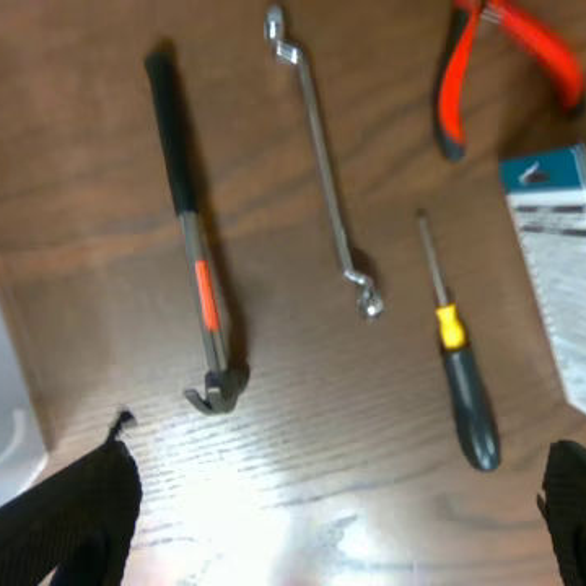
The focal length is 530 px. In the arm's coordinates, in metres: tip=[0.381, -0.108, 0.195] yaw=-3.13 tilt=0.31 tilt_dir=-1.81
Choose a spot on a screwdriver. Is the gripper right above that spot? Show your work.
Screwdriver: at (474, 415)
Where the gripper would land: (310, 308)
Offset right in the picture ≈ 0.090 m
Offset up in the picture ≈ -0.059 m
Picture right, in the arm's axes = (cos(yaw), sin(yaw)) = (cos(-3.13), sin(-3.13)) = (-1.000, -0.012)
Picture up, in the arm's axes = (-sin(yaw), cos(yaw)) = (0.012, -1.000)
Move = offset right × picture right + offset up × picture up = 0.090 × (-1.000, -0.012) + (-0.059) × (0.012, -1.000) = (-0.091, 0.058) m
New position = tip + move = (0.381, -0.108) + (-0.091, 0.058) = (0.290, -0.050) m
Length of the move = √((-0.091)² + 0.058²) = 0.108 m
Lined up (within 0.02 m)? 0.108 ≥ 0.02, so no
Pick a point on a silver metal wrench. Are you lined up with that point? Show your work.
Silver metal wrench: at (288, 54)
Where the gripper would land: (310, 308)
Offset right in the picture ≈ -0.011 m
Offset up in the picture ≈ 0.133 m
Picture right, in the arm's axes = (cos(yaw), sin(yaw)) = (cos(-3.13), sin(-3.13)) = (-1.000, -0.012)
Picture up, in the arm's axes = (-sin(yaw), cos(yaw)) = (0.012, -1.000)
Move = offset right × picture right + offset up × picture up = -0.011 × (-1.000, -0.012) + 0.133 × (0.012, -1.000) = (0.013, -0.133) m
New position = tip + move = (0.381, -0.108) + (0.013, -0.133) = (0.394, -0.241) m
Length of the move = √(0.013² + (-0.133)²) = 0.134 m
Lined up (within 0.02 m)? 0.134 ≥ 0.02, so no
